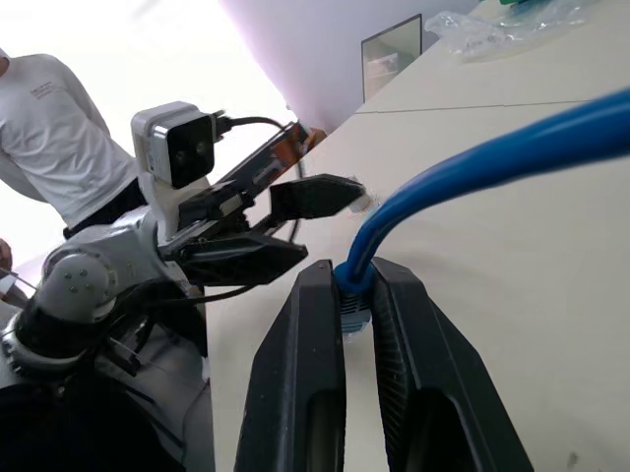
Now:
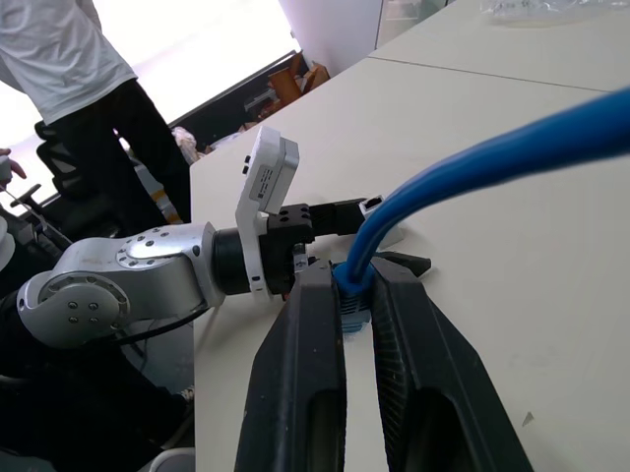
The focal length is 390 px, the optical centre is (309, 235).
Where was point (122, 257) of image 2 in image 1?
moved
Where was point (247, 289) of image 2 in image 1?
hidden
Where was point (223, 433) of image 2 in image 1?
out of view
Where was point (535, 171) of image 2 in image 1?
on the gripper
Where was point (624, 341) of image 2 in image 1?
out of view
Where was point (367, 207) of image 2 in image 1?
hidden
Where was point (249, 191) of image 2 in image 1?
moved
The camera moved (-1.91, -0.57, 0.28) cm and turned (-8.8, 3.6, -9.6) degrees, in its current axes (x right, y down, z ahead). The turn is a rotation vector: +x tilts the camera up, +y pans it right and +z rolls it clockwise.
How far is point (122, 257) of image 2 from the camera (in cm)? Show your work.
Same point in image 1: it moved, so can't triangulate
Estimated depth: about 28.0 cm
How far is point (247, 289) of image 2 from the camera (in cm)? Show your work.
Same point in image 1: hidden, so can't triangulate
Estimated depth: about 30.9 cm
